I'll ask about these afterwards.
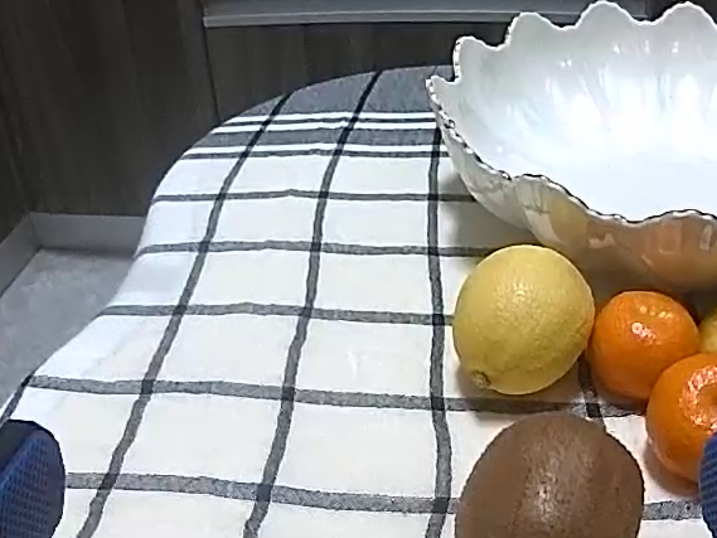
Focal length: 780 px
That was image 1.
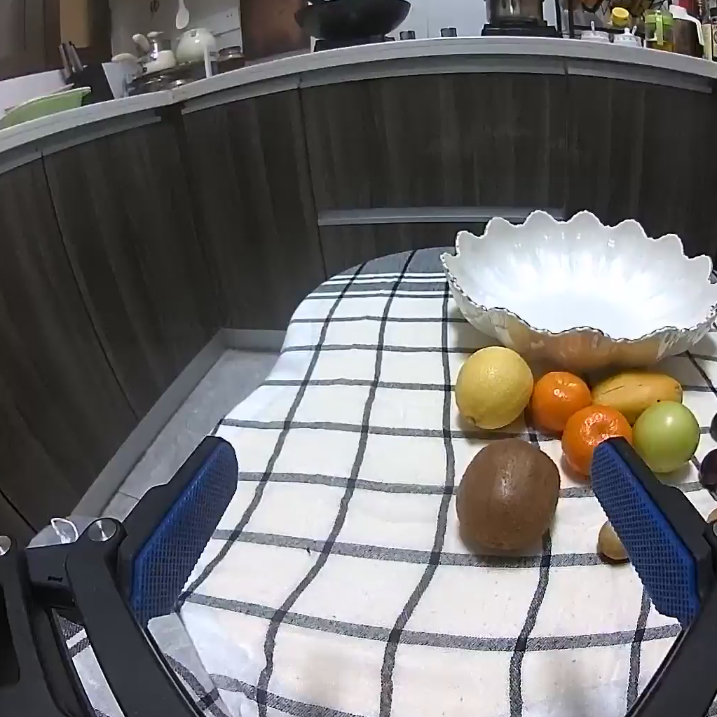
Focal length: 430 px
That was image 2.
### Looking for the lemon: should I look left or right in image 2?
Right.

